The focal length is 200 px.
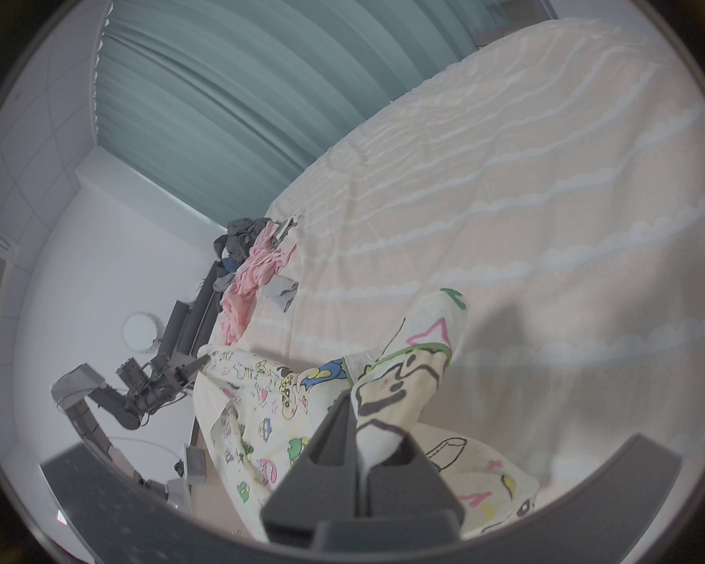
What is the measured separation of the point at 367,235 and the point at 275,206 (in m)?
1.12

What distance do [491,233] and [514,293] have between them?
0.07 meters

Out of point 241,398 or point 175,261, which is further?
point 175,261

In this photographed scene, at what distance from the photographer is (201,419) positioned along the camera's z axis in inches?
22.47

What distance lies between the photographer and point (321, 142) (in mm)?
1222

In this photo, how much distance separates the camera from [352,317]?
257 millimetres

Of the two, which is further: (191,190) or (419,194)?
(191,190)

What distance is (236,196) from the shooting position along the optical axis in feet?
5.96

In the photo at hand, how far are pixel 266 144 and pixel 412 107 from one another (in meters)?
1.23

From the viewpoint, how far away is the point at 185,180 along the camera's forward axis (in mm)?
1619

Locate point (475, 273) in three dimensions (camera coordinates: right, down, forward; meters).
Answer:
(0.113, -0.008, 0.166)

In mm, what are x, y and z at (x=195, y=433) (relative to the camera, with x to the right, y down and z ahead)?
(-2021, 1918, 1744)

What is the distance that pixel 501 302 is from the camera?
13.8cm

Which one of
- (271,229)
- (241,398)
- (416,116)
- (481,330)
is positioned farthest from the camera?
(271,229)

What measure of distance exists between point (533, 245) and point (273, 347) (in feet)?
1.42

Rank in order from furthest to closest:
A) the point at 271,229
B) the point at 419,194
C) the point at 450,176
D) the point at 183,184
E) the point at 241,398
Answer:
the point at 183,184 → the point at 271,229 → the point at 241,398 → the point at 419,194 → the point at 450,176

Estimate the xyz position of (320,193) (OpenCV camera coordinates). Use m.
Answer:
(-0.110, -0.301, 0.642)

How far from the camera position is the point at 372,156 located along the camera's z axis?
48.1 centimetres

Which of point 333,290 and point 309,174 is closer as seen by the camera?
point 333,290

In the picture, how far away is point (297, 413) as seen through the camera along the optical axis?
23.3 centimetres

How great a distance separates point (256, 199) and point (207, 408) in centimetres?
186.1

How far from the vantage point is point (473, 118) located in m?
0.26

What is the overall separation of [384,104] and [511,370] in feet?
4.48
